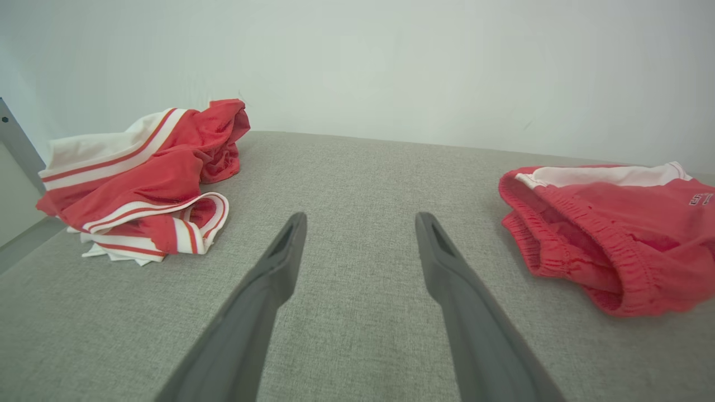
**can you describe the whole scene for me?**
two crumpled pieces of red and white fabric lie on a flat grey surface, one on the left and one on the right. a pale wall runs along the back, and two dark gripper fingers reach in from the bottom with nothing between them.

**how far away is the point at (x=615, y=263) from the camera in this shot
Use inches. Just the number.**
6.4

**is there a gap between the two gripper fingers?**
yes, there is

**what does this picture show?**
a robot gripper's view of two rumpled red and white cloth items on a grey surface in front of a pale wall.

**please estimate depth for the point at (x=157, y=216)
Use inches. Just the number.**
8.4

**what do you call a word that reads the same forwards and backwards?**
it's called a palindrome, like "level".

